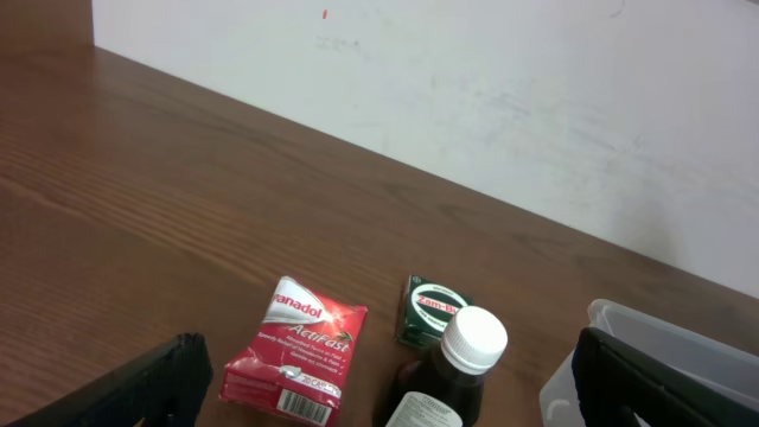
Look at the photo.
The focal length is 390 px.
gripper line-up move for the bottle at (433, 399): Right by 2.8 cm, down by 10.8 cm.
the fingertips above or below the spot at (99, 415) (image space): Above.
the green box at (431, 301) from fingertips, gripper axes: Right by 4.3 cm, down by 14.3 cm, forward by 19.6 cm.
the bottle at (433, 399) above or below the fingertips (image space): Below.
